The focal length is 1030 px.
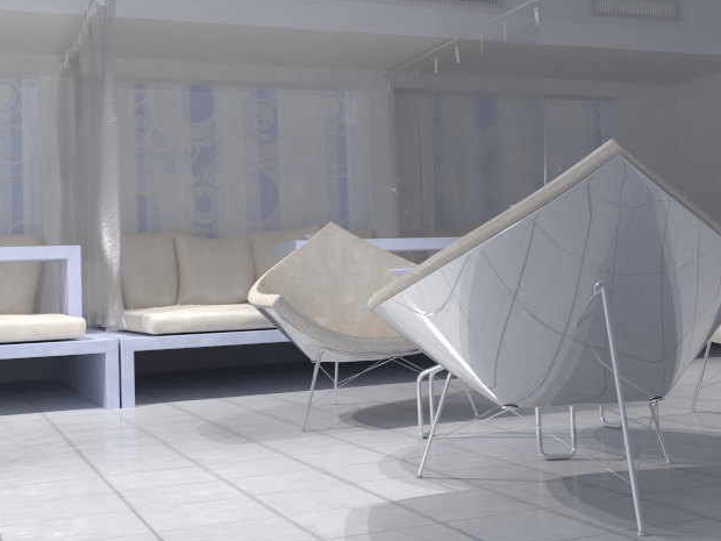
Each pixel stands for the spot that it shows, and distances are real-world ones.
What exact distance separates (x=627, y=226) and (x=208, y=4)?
4207mm

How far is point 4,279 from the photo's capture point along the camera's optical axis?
616cm

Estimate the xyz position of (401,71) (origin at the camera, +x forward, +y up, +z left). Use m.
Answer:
(7.30, 1.42, -0.29)

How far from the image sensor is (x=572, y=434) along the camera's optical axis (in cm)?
281

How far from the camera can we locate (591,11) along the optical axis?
265 inches

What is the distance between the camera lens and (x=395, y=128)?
708 cm

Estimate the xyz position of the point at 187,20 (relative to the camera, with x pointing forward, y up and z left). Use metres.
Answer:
(5.72, 1.40, 0.97)

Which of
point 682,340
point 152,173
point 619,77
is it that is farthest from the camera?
point 619,77

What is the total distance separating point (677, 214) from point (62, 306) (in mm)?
4092

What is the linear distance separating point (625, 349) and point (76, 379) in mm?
3903

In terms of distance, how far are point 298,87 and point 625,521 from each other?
18.0 ft

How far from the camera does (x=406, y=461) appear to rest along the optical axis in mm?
2888

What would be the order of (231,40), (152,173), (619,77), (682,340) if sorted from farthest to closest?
(619,77), (152,173), (231,40), (682,340)

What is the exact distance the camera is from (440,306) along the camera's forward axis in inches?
87.0

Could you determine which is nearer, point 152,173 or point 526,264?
point 526,264

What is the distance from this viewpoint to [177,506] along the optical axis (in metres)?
2.42

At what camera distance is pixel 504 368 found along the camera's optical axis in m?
2.23

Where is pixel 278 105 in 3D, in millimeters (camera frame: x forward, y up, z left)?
(7166, 1155, 573)

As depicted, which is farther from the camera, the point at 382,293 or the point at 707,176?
the point at 707,176

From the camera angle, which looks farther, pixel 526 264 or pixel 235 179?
pixel 235 179

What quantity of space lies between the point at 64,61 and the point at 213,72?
107cm

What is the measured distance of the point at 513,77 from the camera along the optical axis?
5627mm

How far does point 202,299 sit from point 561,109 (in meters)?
3.35
